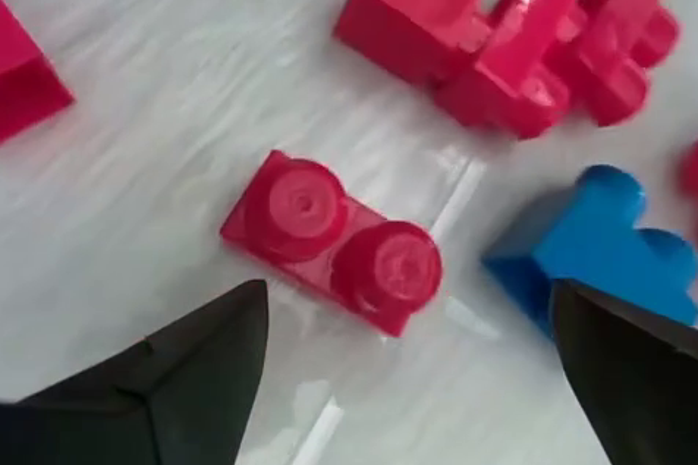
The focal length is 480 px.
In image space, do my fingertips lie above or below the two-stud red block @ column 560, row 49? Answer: below
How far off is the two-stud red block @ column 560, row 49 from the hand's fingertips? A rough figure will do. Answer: 12cm
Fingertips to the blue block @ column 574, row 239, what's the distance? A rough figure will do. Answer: 8cm
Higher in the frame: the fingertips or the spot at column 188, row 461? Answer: the fingertips
